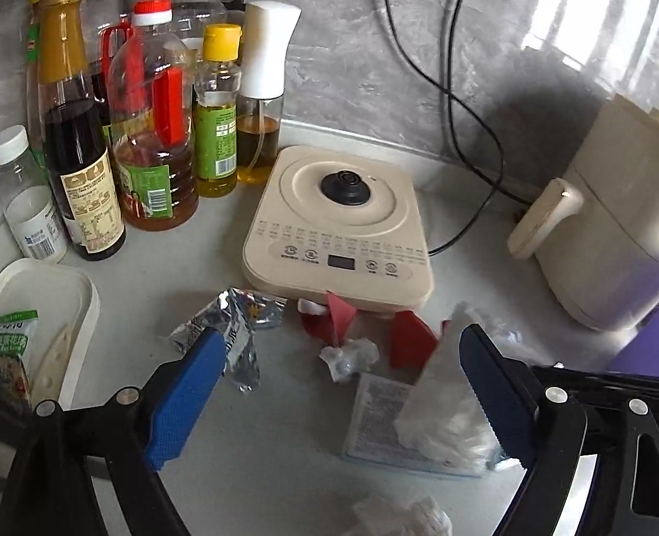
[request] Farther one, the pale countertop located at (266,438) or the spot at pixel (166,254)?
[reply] The spot at pixel (166,254)
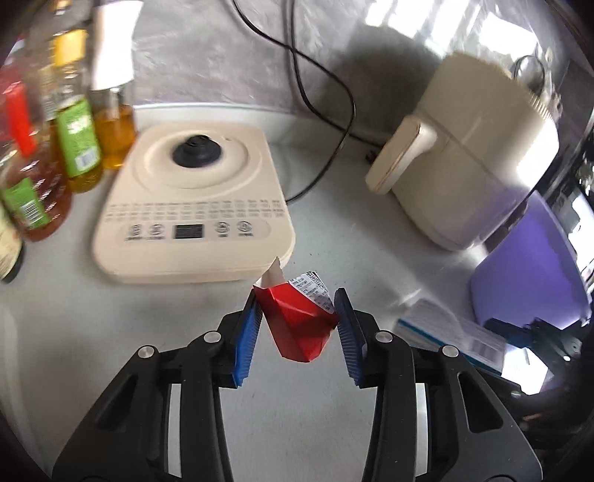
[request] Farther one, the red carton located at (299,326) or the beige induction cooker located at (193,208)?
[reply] The beige induction cooker
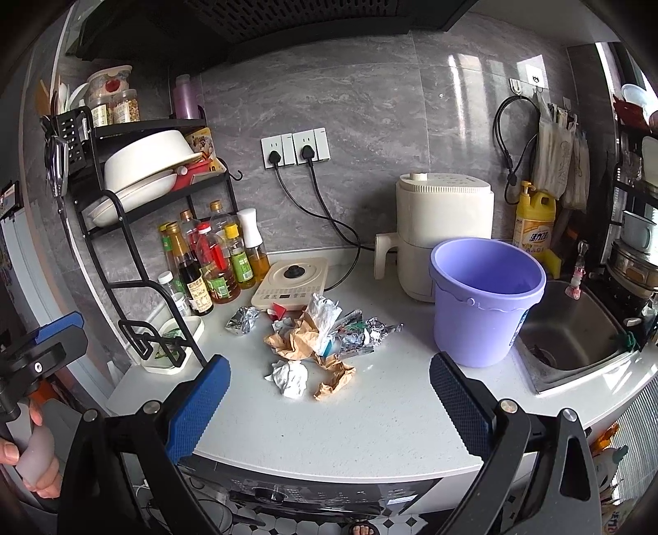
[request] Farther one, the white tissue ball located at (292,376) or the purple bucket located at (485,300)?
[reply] The white tissue ball
